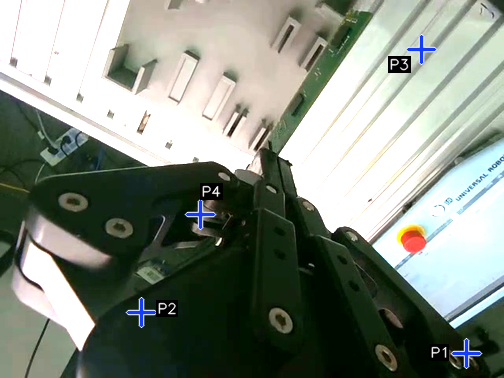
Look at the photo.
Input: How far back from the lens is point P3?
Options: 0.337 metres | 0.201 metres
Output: 0.337 metres
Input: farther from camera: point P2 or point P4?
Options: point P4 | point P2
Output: point P4
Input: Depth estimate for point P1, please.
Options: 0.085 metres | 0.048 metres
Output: 0.085 metres
